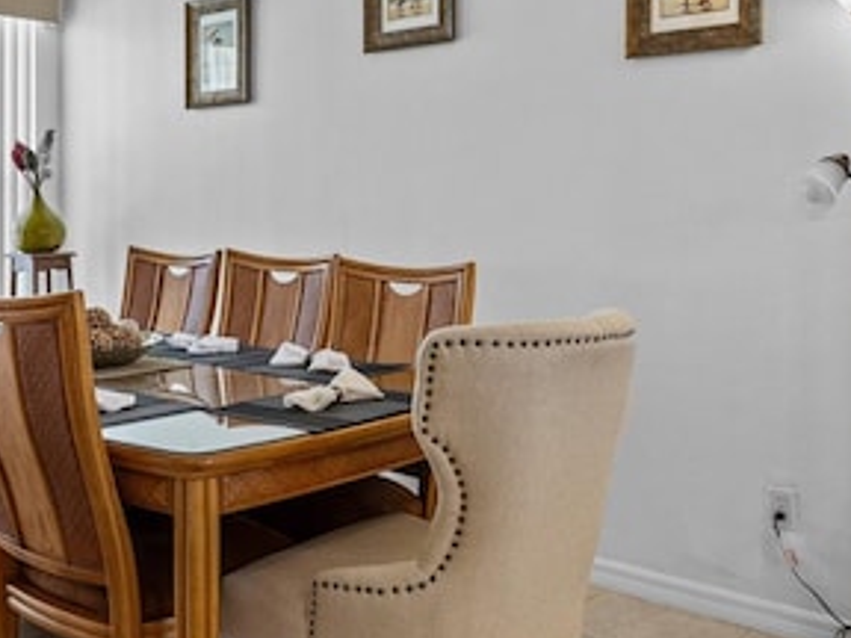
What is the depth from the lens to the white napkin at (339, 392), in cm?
208.6
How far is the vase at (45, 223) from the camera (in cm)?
401.2
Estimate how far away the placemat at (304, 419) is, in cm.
202.0
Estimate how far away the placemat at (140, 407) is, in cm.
204.3
